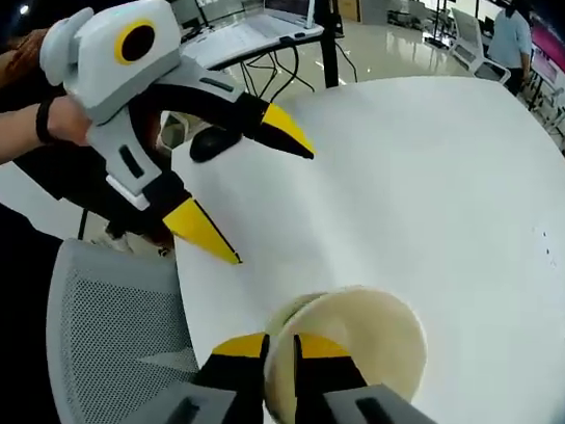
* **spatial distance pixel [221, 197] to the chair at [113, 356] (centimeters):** 27.0
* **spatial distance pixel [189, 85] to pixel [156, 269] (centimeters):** 23.9
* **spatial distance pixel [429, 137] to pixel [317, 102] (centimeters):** 22.7
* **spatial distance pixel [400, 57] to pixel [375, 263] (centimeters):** 291.5
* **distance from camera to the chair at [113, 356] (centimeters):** 15.1
